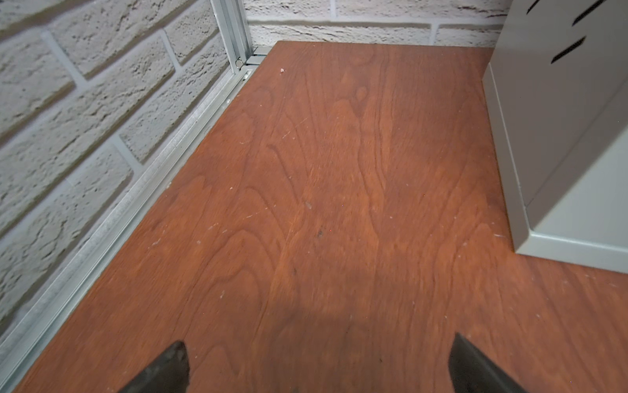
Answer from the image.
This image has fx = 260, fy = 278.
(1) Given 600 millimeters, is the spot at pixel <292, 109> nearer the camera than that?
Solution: yes
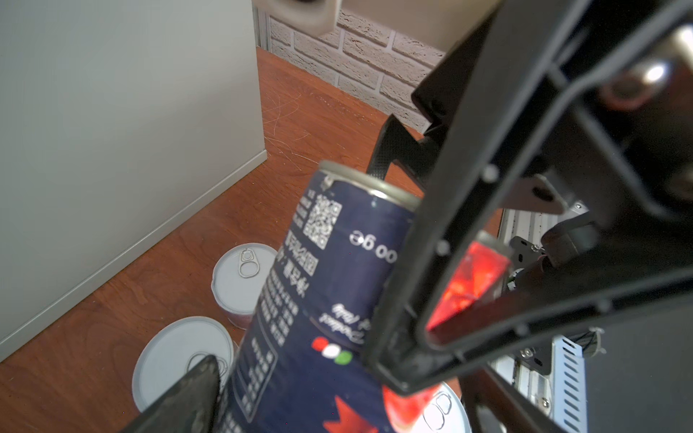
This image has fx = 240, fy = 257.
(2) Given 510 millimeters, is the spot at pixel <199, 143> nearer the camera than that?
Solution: yes
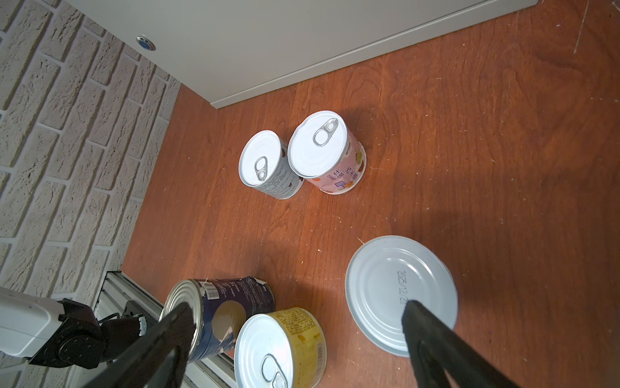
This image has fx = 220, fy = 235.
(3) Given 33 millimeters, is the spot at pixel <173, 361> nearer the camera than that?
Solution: no
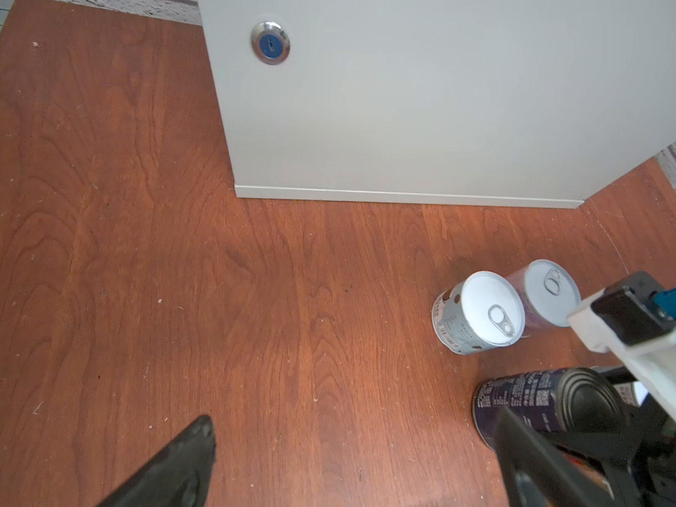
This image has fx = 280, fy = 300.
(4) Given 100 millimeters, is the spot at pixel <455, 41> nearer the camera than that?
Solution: no
